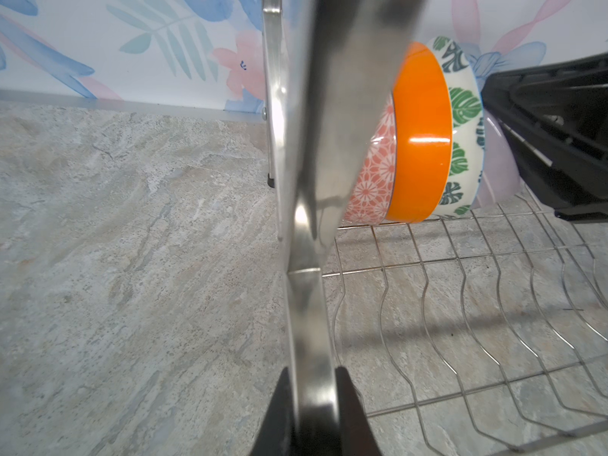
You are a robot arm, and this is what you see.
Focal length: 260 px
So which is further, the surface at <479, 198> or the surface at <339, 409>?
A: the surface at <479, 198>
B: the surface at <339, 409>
A

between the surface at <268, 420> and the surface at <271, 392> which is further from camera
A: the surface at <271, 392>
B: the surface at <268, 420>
A

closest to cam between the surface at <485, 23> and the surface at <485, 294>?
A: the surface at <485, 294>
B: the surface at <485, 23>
A

